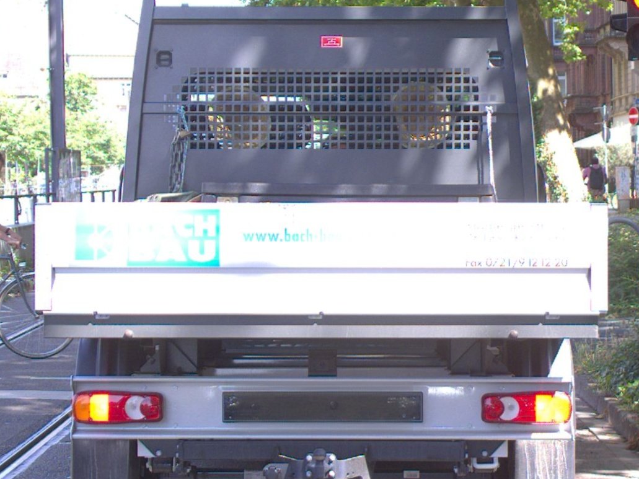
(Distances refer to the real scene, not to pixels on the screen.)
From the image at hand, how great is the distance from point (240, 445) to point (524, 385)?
3.75 ft

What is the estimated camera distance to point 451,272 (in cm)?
767

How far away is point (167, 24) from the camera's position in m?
10.1

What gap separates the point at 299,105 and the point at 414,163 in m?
0.62

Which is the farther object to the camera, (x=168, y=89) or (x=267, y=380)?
(x=168, y=89)

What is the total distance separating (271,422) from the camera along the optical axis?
8.15 meters

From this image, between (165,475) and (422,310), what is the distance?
1.32 m

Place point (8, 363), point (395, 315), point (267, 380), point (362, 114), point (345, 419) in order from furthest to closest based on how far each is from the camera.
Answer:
point (8, 363), point (362, 114), point (267, 380), point (345, 419), point (395, 315)

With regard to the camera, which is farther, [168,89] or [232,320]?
[168,89]

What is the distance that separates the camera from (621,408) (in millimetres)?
13006

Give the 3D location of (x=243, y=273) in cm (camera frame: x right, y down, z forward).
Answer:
(-28, 12, 771)

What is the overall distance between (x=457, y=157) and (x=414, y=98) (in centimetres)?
35

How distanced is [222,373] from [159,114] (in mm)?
1498

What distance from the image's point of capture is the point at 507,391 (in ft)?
26.5

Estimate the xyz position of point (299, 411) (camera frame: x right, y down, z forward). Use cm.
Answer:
(-8, 66, 818)

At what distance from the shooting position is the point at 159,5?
32.7 ft

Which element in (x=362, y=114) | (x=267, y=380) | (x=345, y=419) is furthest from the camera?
(x=362, y=114)

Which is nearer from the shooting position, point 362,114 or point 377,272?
point 377,272

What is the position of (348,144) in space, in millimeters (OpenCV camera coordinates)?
(137, -450, 10088)

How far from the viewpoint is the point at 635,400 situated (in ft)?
42.5

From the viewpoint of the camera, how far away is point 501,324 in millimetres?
7652

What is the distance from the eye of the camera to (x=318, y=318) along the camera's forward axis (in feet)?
25.2

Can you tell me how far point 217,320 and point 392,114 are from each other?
8.62ft
